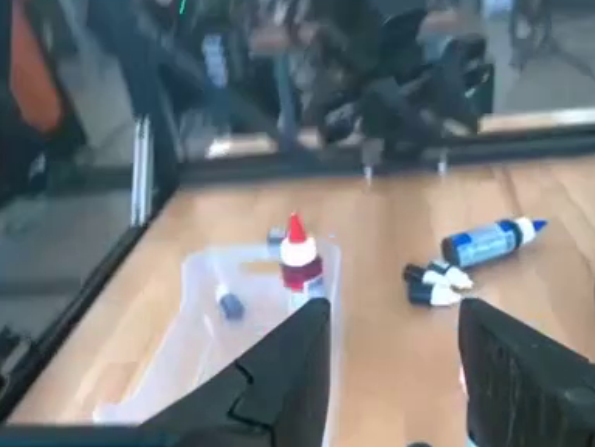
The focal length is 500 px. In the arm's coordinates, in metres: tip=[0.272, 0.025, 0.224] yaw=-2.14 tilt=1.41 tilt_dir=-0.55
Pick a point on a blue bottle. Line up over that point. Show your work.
Blue bottle: at (493, 242)
Going straight down, the gripper lands: below the picture
Gap right in the picture: about 0.114 m
Gap up in the picture: about 0.358 m
Picture right, in the arm's axes = (cos(yaw), sin(yaw)) = (cos(-2.14), sin(-2.14)) = (-0.539, -0.842)
Picture up, in the arm's axes = (-sin(yaw), cos(yaw)) = (0.842, -0.539)
Move = gap right * picture right + gap up * picture up = 0.114 * (-0.539, -0.842) + 0.358 * (0.842, -0.539) = (0.240, -0.289) m
New position = tip + move = (0.272, 0.025) + (0.240, -0.289) = (0.512, -0.264) m
Distance to move = sqrt(0.240^2 + (-0.289)^2) = 0.376 m
Already lined up (within 0.02 m)? 0.376 >= 0.02, so no
